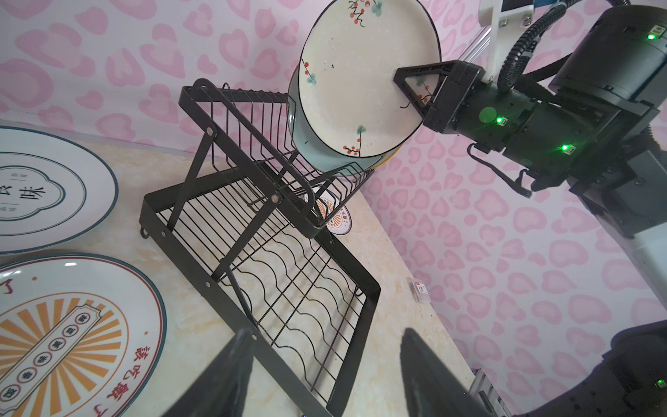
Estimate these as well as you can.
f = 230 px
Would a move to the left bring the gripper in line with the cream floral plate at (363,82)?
No

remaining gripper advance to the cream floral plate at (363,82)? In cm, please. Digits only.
30.9

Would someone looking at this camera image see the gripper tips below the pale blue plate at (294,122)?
Yes

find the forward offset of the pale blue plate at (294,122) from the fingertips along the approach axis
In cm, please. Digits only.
37.8

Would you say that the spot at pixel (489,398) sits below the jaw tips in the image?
Yes

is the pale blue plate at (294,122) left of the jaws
Yes

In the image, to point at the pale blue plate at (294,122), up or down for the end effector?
up

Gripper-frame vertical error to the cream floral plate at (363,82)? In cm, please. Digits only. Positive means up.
+8.9

